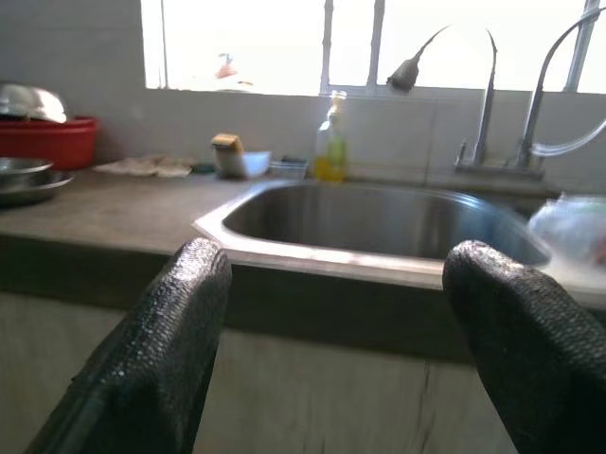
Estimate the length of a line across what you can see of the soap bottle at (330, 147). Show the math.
Real span: about 19.2 cm
Opposite edges: (328, 180), (336, 91)
Apparent span = sqrt((336 - 328)^2 + (180 - 91)^2) = 89 px
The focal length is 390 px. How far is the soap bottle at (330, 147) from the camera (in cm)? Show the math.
Distance from the camera = focal length * real span / apparent span = 390 * 19.2 / 89 = 84.1 cm
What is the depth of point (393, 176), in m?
0.896
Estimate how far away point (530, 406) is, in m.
0.068
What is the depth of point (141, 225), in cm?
49.2
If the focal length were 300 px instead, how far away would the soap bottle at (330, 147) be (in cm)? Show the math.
Distance from the camera = focal length * real span / apparent span = 300 * 19.2 / 89 = 64.7 cm
